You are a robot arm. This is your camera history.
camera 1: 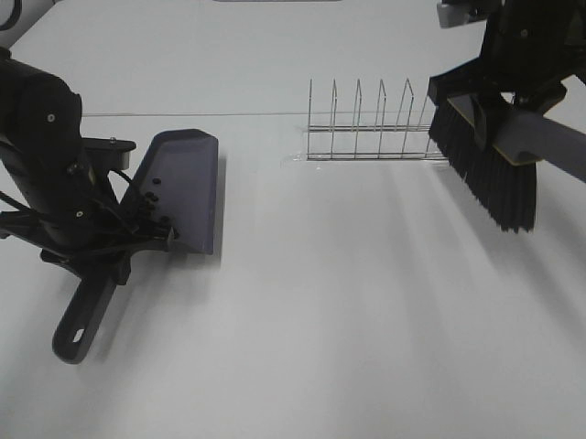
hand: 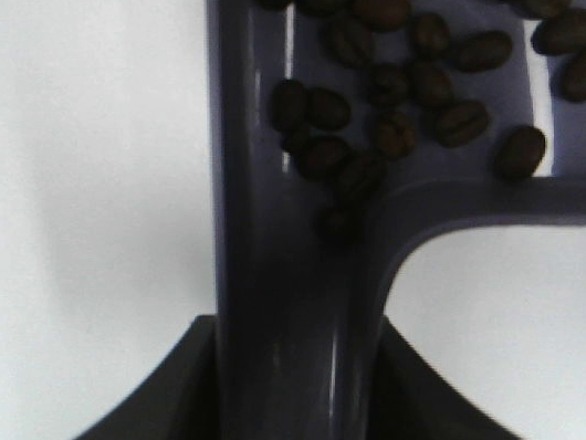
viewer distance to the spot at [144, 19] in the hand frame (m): 0.136
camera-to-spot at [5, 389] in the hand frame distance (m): 0.166
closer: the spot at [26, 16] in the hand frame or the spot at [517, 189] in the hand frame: spot at [517, 189] in the hand frame
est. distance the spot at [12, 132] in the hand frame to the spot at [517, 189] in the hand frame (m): 0.125
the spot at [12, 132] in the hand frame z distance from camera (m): 0.145
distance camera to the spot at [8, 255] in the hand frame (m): 0.155
